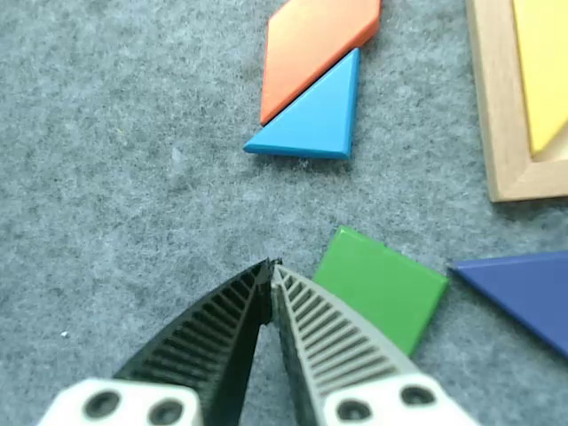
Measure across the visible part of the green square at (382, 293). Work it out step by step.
Physical span ≈ 3.5 cm
Endpoints: (320, 261), (430, 318)
Span in the image = sqrt((430 - 320)^2 + (318 - 261)^2) = 124 px
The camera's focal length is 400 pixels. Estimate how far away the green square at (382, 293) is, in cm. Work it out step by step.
Distance = focal length * physical span / span in the image = 400 * 3.5 / 124 = 11.3 cm
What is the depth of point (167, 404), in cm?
7.1
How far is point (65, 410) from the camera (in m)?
0.069
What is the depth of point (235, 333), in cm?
9.6
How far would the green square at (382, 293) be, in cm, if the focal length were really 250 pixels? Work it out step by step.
Distance = focal length * physical span / span in the image = 250 * 3.5 / 124 = 7.1 cm
